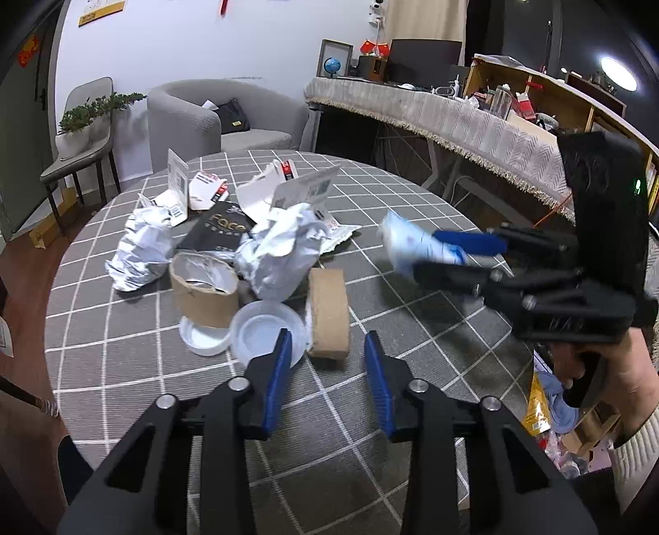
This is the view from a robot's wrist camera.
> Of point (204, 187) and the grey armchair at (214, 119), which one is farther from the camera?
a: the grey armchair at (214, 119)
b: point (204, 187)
a
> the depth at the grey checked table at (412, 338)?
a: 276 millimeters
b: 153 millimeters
b
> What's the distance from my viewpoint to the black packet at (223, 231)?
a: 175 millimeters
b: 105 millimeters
a
